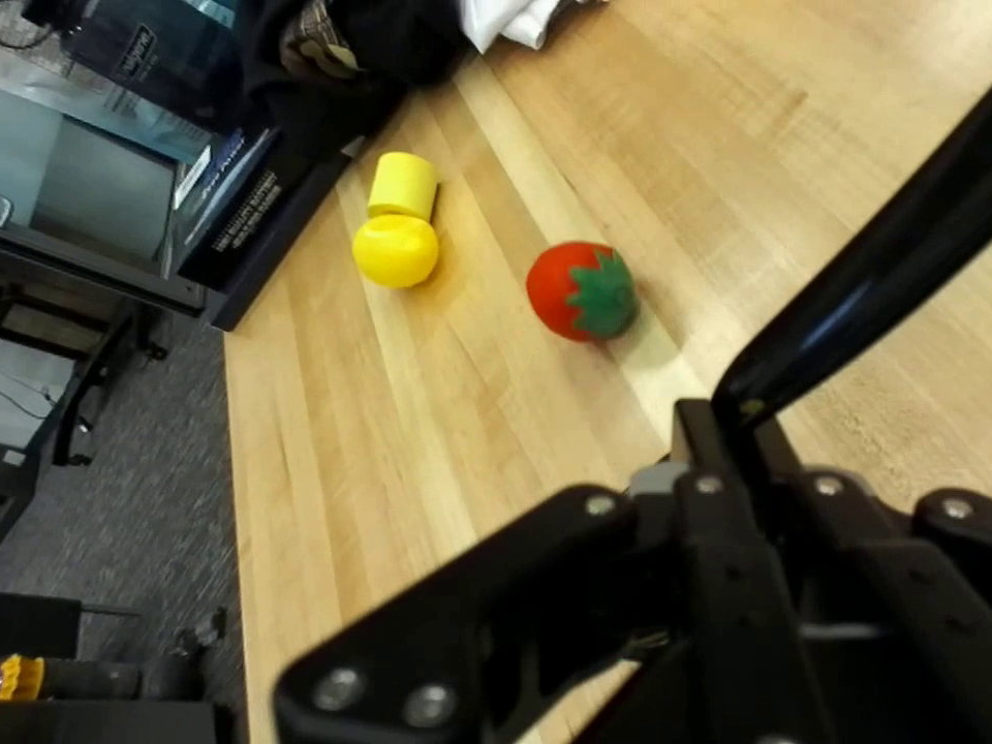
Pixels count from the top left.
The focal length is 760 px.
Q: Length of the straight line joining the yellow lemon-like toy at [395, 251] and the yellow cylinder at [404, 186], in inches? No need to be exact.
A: The distance is about 2 in.
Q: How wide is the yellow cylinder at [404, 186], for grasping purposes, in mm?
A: I'd say 39 mm.
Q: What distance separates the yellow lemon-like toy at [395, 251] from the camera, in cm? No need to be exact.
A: The yellow lemon-like toy at [395, 251] sits about 43 cm away.
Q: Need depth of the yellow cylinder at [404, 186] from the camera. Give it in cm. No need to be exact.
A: Maybe 45 cm.
